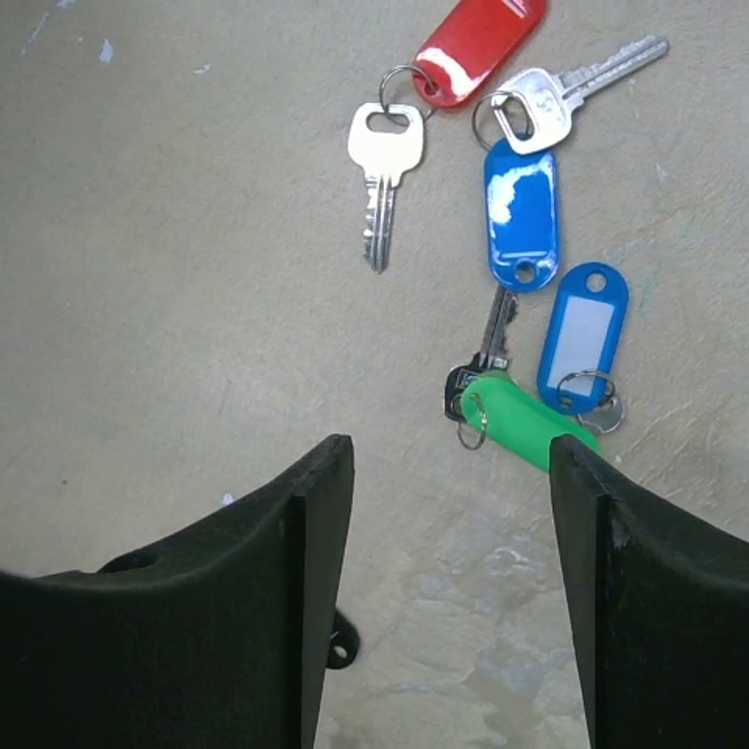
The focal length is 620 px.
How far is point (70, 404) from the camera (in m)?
0.238
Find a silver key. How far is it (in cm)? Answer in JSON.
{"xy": [550, 97], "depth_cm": 18.4}
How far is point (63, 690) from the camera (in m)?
0.046
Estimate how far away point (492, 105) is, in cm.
18.8
